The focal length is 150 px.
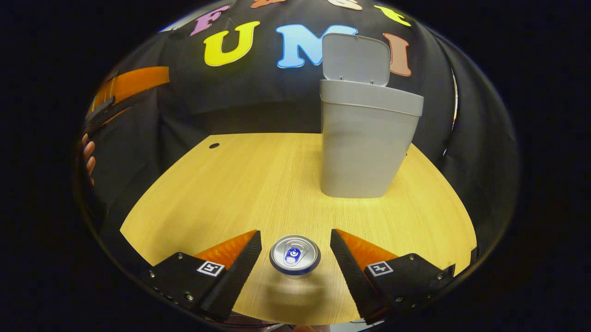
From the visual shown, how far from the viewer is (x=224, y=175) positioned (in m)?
0.417

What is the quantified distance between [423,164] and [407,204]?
12.28 inches

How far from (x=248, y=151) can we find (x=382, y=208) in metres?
0.496

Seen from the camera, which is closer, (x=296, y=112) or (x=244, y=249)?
(x=244, y=249)

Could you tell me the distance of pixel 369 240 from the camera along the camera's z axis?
23.9cm

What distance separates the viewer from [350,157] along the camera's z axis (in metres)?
0.265

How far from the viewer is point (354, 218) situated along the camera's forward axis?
288 millimetres

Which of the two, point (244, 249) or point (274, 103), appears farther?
point (274, 103)

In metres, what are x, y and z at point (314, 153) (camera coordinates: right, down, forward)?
(0.060, -0.067, 0.510)

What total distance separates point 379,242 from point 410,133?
250mm

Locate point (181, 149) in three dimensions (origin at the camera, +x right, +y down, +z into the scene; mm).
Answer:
(-672, -138, 642)

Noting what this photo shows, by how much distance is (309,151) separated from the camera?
0.523 m

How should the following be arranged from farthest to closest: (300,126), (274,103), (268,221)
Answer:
1. (300,126)
2. (274,103)
3. (268,221)

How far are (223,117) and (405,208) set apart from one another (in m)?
0.818

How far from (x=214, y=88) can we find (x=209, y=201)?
569mm

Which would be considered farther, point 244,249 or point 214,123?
point 214,123

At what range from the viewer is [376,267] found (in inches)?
2.44

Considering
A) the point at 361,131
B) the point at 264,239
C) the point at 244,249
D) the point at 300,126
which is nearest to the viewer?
the point at 244,249

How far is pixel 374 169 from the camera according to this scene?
0.275m

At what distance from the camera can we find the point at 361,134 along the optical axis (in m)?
0.229

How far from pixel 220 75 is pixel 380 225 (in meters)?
0.829

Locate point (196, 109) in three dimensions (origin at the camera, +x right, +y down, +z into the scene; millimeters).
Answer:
(-519, -356, 562)

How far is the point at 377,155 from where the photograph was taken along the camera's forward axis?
25.0 centimetres
